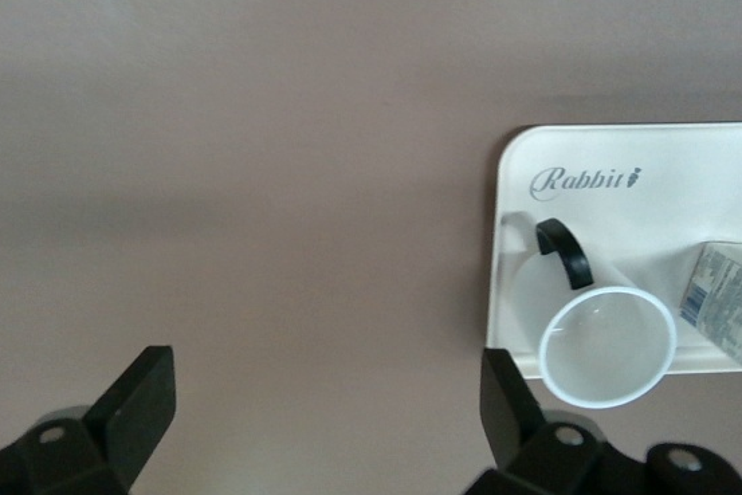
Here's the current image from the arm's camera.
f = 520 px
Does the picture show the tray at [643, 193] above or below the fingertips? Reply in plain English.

The tray at [643, 193] appears above the fingertips in the picture.

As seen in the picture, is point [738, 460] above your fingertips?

No.

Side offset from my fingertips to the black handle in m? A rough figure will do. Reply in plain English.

Approximately 0.14 m right.

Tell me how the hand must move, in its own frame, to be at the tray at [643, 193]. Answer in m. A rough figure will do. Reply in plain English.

The gripper should go 0.24 m right, 0.03 m up and 0.25 m forward.

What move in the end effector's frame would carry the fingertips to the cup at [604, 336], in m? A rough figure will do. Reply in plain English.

Measured from the fingertips in the gripper's frame, the cup at [604, 336] lies 0.21 m right, 0.09 m down and 0.25 m forward.

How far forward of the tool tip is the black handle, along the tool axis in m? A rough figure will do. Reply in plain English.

That'd be 0.20 m.

